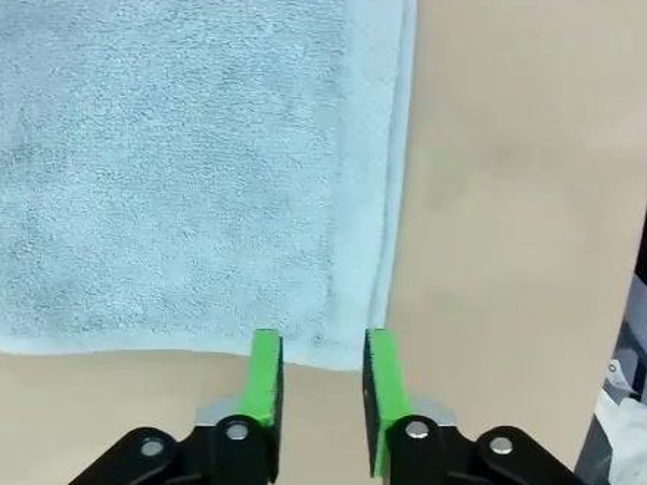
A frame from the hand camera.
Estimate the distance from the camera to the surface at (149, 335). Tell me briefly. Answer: Approximately 215 mm.
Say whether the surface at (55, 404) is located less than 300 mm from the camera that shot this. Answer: yes
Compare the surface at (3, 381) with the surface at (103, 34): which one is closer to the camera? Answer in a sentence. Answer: The closer one is the surface at (103, 34).
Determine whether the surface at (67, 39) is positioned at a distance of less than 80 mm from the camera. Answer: no
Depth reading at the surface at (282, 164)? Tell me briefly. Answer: Approximately 193 mm.
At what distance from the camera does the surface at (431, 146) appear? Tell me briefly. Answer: Roughly 195 mm from the viewpoint.
